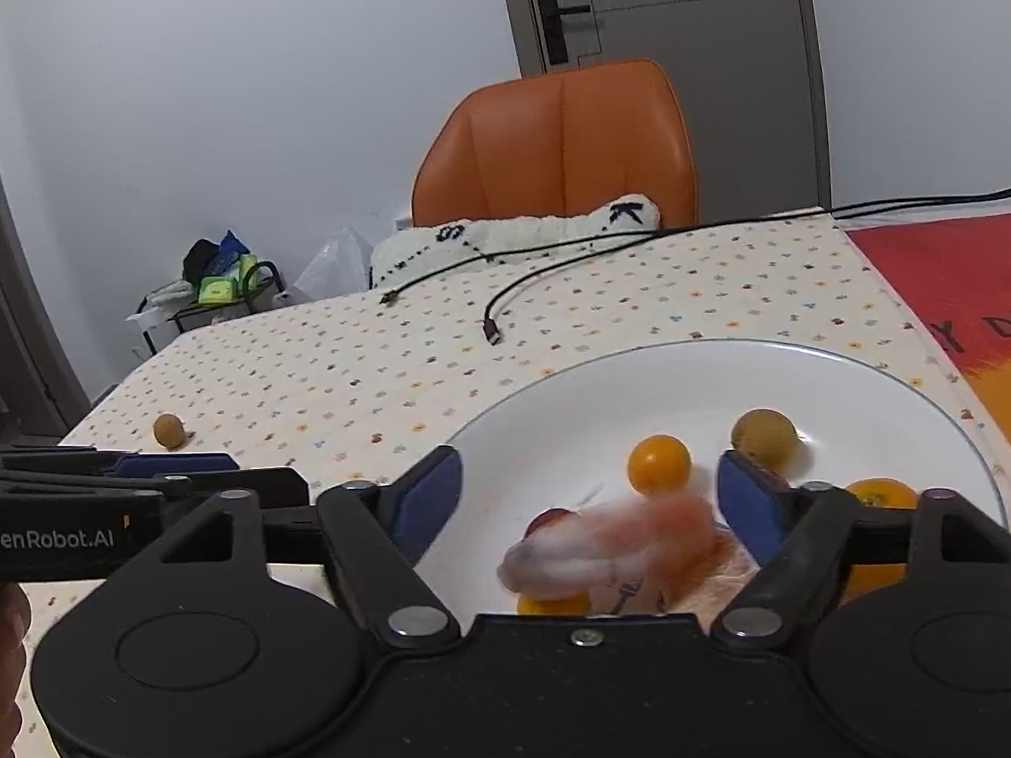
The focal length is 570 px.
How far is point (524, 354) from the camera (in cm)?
36.1
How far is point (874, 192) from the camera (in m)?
1.329
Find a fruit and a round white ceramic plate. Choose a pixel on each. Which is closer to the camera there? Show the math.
Fruit: pixel (661, 463), depth ≈ 21.2 cm
Round white ceramic plate: pixel (560, 438), depth ≈ 24.2 cm
Compare the depths: 21.2 < 24.2
Answer: fruit
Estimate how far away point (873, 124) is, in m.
1.249
